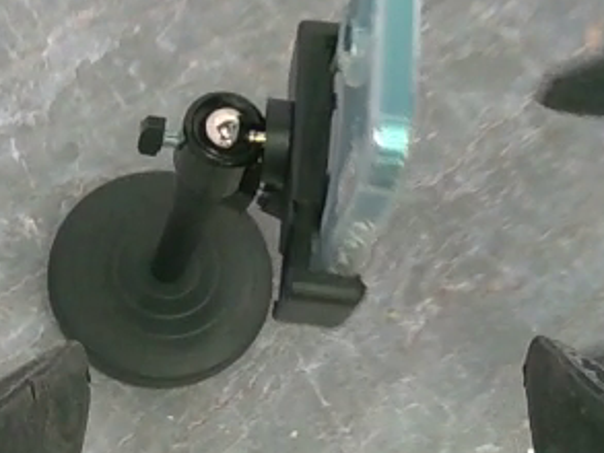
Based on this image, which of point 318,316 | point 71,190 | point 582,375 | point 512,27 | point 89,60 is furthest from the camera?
point 512,27

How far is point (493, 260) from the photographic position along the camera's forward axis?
47.2cm

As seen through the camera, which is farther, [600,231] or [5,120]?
[600,231]

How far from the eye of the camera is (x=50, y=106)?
0.43m

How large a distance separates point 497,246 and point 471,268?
2.4cm

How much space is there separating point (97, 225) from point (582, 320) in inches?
11.13

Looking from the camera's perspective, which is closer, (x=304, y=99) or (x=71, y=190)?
(x=304, y=99)

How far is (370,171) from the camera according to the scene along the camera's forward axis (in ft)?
0.60

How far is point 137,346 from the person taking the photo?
0.38 meters

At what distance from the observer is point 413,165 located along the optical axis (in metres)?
0.48

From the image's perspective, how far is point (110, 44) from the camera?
45.4 cm

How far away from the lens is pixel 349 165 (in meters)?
0.19

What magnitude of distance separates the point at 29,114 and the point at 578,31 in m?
0.36

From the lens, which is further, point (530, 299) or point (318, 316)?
point (530, 299)

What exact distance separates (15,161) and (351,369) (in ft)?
0.67

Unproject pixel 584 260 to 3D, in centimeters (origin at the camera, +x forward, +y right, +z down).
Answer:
(48.9, 17.2, 2.1)

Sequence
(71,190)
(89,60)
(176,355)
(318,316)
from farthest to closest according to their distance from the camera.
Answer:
(89,60)
(71,190)
(176,355)
(318,316)

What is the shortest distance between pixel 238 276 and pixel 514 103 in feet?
0.74

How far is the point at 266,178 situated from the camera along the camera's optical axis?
0.26 meters

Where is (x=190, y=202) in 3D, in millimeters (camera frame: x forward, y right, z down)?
(309, -42, -9)

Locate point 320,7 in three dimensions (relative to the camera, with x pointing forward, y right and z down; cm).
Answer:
(50.1, 1.2, -13.4)

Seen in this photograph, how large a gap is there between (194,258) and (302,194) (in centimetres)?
17.8

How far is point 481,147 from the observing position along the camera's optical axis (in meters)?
0.50
